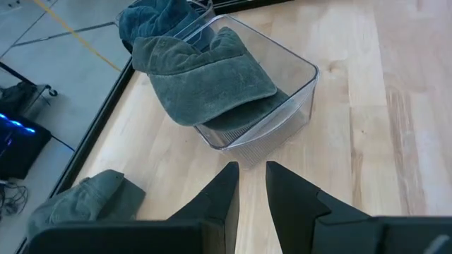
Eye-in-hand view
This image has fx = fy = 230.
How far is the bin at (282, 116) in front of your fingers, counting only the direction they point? 159 mm.
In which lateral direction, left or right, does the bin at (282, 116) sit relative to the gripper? Right.
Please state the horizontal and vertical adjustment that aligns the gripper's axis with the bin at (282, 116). 52 mm to the right, 22 mm down.
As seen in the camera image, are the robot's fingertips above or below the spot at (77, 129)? Below.
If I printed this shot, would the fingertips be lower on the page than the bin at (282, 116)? Yes.
